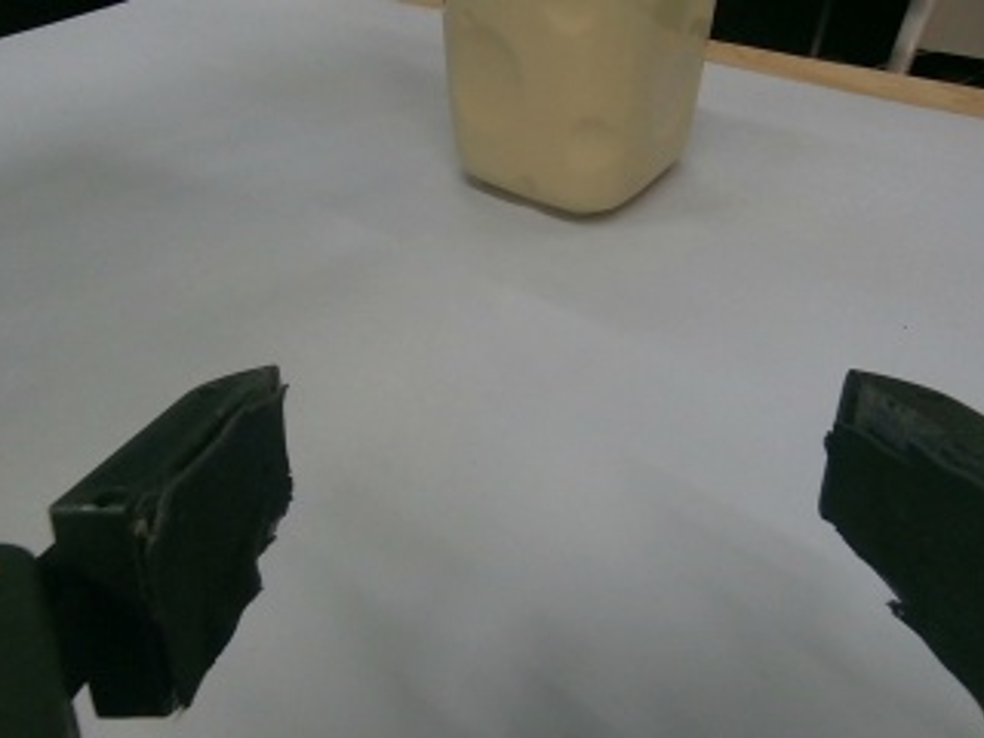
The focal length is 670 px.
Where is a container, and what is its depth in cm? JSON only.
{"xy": [573, 69], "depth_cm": 22.2}
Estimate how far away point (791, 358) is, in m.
0.207
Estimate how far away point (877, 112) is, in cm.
33.1
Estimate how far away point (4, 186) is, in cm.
31.2
